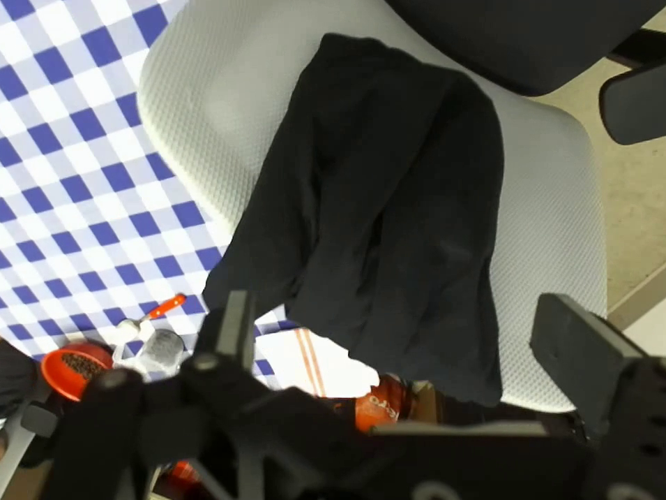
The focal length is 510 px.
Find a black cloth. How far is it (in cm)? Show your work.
Location: (361, 246)
Opposite edges: (349, 349), (454, 71)
Size in pixels = sqrt((454 - 349)^2 + (349 - 71)^2) = 297 px
Real size: about 21.7 cm
Depth = focal length * real size / size in pixels = 510 * 21.7 / 297 = 37.3 cm
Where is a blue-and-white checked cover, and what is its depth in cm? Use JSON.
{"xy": [51, 217], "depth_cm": 83.8}
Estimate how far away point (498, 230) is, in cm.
46.9
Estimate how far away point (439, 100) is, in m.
0.353
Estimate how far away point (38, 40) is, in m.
0.667
